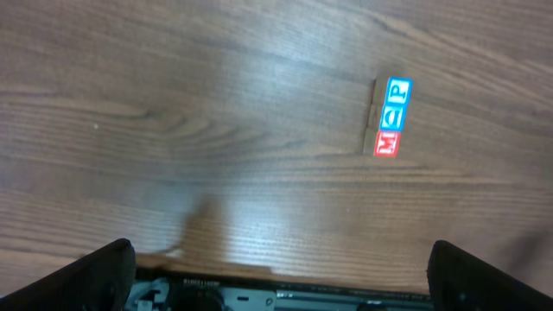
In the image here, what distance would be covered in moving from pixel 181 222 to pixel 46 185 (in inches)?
6.16

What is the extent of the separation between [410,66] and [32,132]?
0.441 metres

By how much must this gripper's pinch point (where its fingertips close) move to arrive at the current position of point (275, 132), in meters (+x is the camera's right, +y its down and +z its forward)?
(-0.003, -0.062, 0.246)

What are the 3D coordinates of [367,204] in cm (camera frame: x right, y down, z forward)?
(12.4, 6.7, 38.8)

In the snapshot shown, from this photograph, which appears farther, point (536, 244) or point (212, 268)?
point (536, 244)

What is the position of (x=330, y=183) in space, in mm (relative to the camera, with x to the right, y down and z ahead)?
(69, 36, 371)

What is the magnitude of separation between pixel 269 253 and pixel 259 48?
0.264m

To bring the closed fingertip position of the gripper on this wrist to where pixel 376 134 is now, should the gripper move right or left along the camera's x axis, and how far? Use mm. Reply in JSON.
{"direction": "right", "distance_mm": 117}

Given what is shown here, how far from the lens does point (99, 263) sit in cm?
7.6

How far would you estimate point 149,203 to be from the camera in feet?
1.119

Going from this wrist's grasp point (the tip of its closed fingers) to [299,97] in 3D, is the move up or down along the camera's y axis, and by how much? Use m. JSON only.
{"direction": "up", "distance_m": 0.104}

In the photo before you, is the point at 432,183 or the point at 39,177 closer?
the point at 39,177

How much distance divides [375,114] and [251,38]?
0.177m

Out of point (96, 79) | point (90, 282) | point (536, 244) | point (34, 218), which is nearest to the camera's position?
point (90, 282)

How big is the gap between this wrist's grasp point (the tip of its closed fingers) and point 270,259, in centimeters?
31.3

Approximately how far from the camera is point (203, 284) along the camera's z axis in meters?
0.344

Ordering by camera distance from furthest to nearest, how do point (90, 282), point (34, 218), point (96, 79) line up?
point (34, 218) → point (96, 79) → point (90, 282)

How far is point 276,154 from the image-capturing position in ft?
1.145

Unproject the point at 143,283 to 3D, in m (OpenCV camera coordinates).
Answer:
(-0.167, 0.158, 0.343)

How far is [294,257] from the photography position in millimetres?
393

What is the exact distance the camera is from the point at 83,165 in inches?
12.50

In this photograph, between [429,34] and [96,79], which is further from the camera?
[429,34]

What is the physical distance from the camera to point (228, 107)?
0.325 metres

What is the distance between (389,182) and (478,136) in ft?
0.462

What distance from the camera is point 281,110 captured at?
1.099 ft

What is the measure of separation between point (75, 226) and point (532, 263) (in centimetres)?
69.3

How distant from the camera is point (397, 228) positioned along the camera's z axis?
1.336ft
